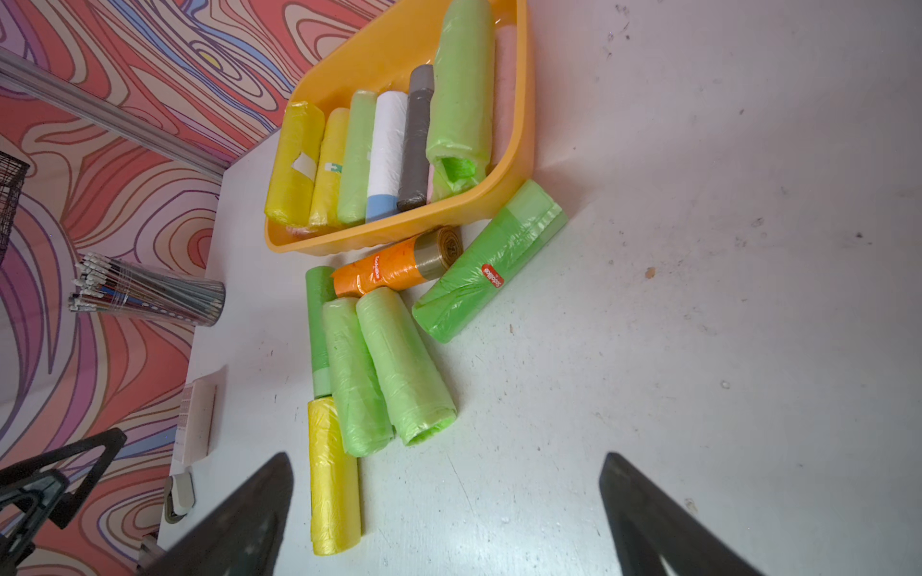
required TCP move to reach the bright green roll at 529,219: Right: 64 mm; up: 20 mm; forward: 186 mm
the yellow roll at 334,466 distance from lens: 324 mm
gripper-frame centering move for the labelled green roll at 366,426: Left: 75 mm; down: 154 mm
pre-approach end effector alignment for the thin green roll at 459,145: Right: 8 mm; up: 69 mm
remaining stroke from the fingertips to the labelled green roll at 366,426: 152 mm
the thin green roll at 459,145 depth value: 240 mm
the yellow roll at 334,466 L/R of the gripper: Left
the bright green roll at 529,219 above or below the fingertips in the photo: Above
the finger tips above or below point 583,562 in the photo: Above
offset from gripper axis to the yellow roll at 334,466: Left: 113 mm; down: 206 mm
